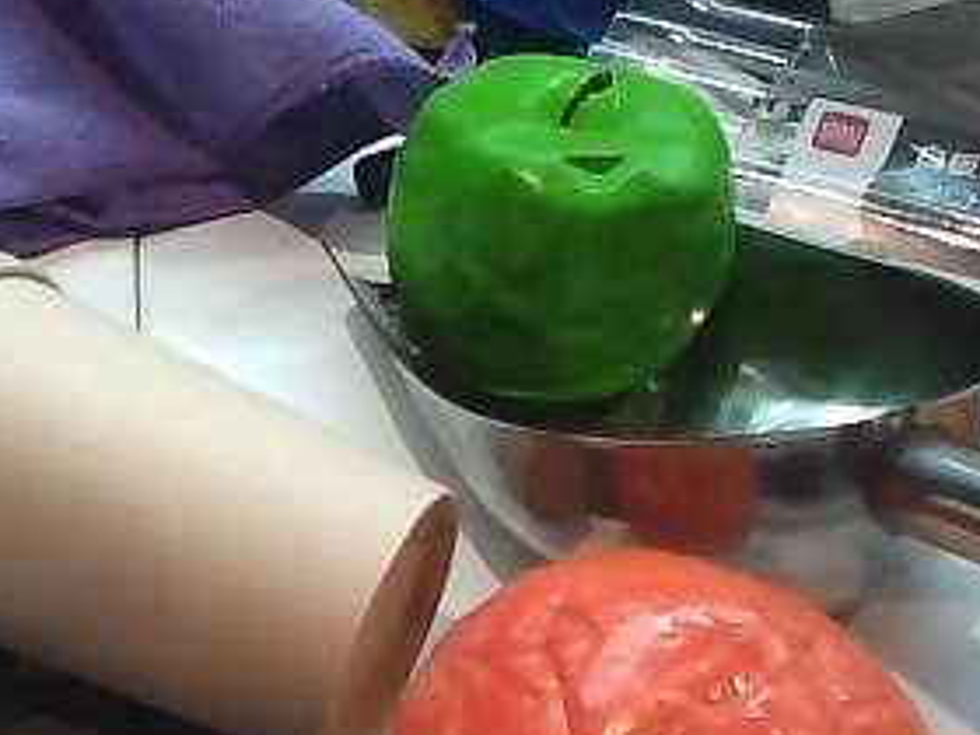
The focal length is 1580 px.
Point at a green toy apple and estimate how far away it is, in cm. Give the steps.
Pixel: (558, 211)
Opposite edges: (390, 227), (733, 227)
Size in the image = 733 - 390 = 343 px
Actual size ≈ 7.6 cm
Depth = focal length * actual size / size in the image = 1580 * 7.6 / 343 = 35.0 cm
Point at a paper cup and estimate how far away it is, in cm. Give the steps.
Pixel: (36, 477)
Opposite edges: (63, 671), (184, 358)
Size in the image = sqrt((184 - 63)^2 + (671 - 358)^2) = 336 px
Actual size ≈ 5.8 cm
Depth = focal length * actual size / size in the image = 1580 * 5.8 / 336 = 27.3 cm
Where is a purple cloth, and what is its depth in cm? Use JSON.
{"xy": [155, 82], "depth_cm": 44.8}
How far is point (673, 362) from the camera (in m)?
0.366
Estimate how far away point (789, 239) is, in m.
0.391
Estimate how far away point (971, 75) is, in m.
0.461
